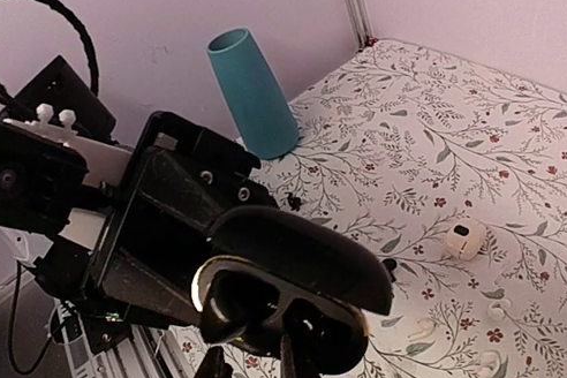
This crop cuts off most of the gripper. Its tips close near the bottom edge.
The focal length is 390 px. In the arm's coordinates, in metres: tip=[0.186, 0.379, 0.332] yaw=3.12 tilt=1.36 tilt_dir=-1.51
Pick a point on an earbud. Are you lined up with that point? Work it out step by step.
Earbud: pixel (428, 325)
Going straight down, the gripper lands: below the image
Offset right in the image ≈ 0.080 m
Offset up in the image ≈ 0.136 m
Image right, in the arm's axes = (cos(yaw), sin(yaw)) = (cos(3.12), sin(3.12)) = (-1.000, 0.022)
Image up, in the arm's axes = (-sin(yaw), cos(yaw)) = (-0.022, -1.000)
Move = offset right * image right + offset up * image up = 0.080 * (-1.000, 0.022) + 0.136 * (-0.022, -1.000) = (-0.083, -0.134) m
Target = tip + move = (0.186, 0.379) + (-0.083, -0.134) = (0.103, 0.245) m
Length of the move = sqrt((-0.083)^2 + (-0.134)^2) = 0.158 m
Lined up (within 0.02 m)? 0.158 >= 0.02, so no
